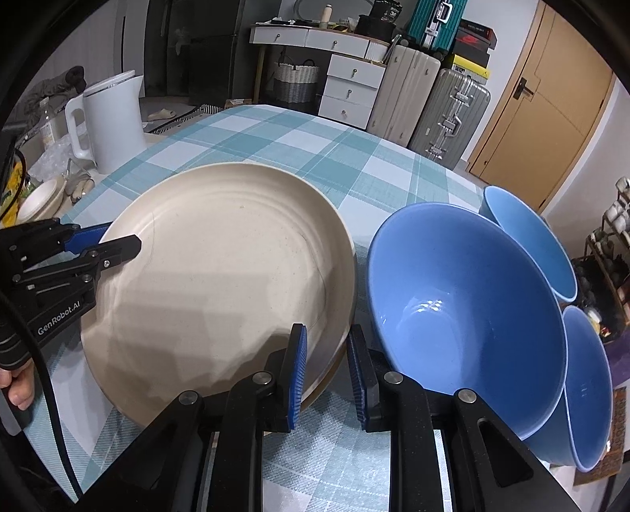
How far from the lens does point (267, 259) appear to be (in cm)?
18.0

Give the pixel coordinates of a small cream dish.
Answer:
(39, 200)

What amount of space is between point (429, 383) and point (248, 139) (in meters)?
0.430

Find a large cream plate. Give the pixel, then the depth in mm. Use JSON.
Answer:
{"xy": [218, 283], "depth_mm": 164}

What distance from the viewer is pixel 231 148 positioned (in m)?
0.348

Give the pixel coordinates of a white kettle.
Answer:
[111, 116]

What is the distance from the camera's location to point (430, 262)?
200 millimetres

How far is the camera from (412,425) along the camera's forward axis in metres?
0.049

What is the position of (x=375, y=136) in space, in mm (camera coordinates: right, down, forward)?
(140, -286, 519)

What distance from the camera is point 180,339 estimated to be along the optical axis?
0.134 m

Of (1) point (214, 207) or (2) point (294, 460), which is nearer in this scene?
(2) point (294, 460)

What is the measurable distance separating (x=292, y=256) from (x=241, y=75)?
2.315m

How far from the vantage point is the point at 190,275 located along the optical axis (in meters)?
0.162

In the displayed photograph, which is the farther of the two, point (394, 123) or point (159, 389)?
point (394, 123)

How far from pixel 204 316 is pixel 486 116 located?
257.0cm

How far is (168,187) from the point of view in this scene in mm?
175

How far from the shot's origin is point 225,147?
1.138 ft

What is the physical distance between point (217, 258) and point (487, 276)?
0.793 feet

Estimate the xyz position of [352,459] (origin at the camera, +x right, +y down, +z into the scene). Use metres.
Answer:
(0.025, 0.148, 0.130)

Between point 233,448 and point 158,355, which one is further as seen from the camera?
point 158,355
